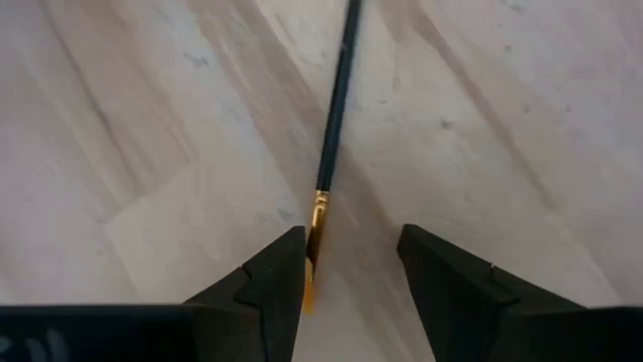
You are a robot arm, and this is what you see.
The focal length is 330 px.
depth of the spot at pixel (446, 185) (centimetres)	8.3
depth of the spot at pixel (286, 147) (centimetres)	8.3
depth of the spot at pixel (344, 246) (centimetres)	8.4
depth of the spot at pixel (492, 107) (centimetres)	8.3
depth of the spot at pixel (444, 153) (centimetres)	8.3
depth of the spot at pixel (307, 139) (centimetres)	8.3
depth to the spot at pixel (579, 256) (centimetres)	8.5
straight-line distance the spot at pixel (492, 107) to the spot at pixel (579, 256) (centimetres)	4.6
